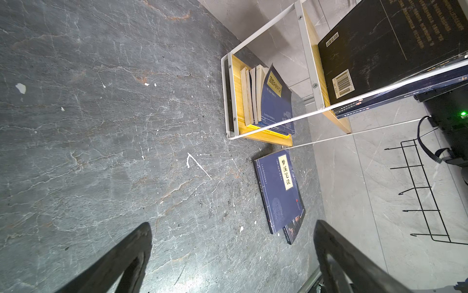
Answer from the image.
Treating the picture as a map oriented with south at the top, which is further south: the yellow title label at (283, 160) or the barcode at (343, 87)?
The barcode
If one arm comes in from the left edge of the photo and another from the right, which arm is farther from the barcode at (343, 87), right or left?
Left
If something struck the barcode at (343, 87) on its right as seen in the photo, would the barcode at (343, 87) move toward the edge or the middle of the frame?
The middle
